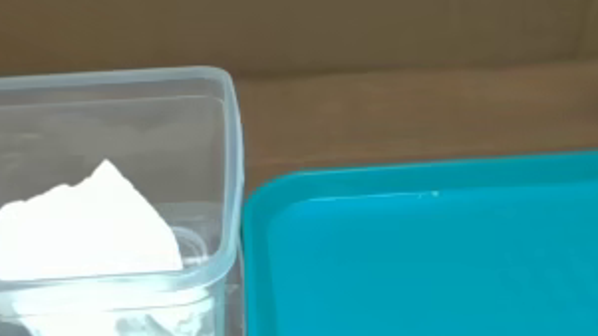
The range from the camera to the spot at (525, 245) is 0.393 m.
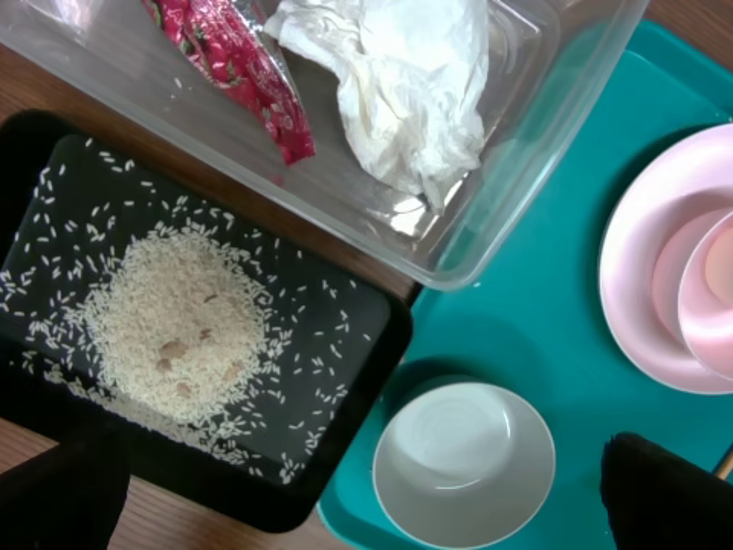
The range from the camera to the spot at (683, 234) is 0.338 m.
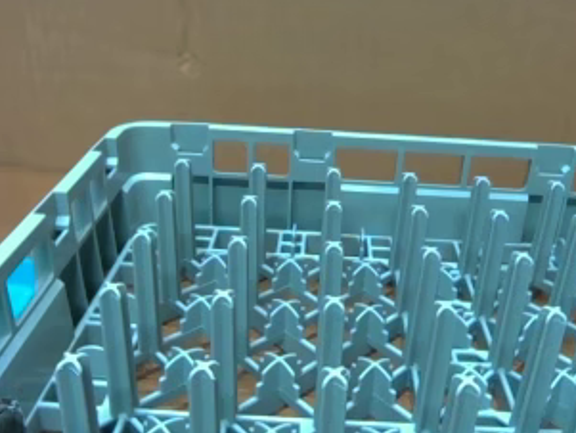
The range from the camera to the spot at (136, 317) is 0.359 m.
